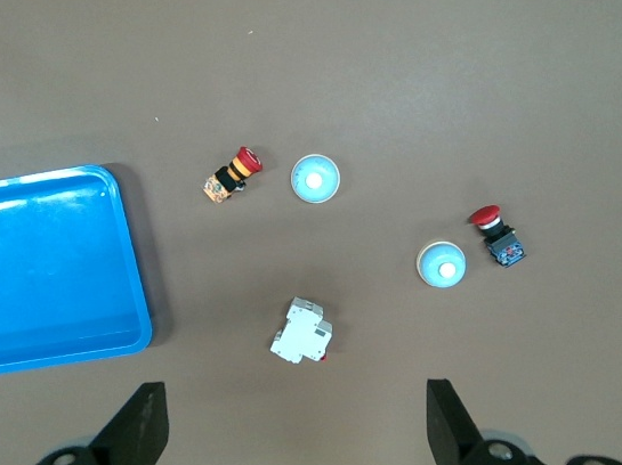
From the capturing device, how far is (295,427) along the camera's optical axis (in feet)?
2.156

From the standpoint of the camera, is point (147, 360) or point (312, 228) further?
point (147, 360)

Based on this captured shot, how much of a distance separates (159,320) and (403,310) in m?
0.348

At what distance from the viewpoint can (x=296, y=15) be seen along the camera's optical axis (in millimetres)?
555

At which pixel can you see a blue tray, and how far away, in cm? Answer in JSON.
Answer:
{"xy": [130, 284], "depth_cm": 59.7}

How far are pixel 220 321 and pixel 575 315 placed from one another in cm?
49.8

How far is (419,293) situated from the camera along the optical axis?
0.609 metres

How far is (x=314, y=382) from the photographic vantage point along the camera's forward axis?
64.2 centimetres

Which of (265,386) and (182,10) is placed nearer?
(182,10)

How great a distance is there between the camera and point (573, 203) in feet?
1.881

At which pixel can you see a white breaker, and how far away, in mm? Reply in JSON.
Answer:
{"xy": [303, 333], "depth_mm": 594}

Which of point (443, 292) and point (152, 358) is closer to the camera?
point (443, 292)

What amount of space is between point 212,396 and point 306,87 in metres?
0.460

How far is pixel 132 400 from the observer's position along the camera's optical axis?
0.450 feet

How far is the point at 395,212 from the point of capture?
591 mm

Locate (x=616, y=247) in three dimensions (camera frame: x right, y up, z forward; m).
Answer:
(0.414, -0.021, 0.580)

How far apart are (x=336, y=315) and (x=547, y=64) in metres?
0.430

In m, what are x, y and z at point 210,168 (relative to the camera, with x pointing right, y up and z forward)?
(-0.134, 0.087, 0.596)

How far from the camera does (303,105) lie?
1.883ft
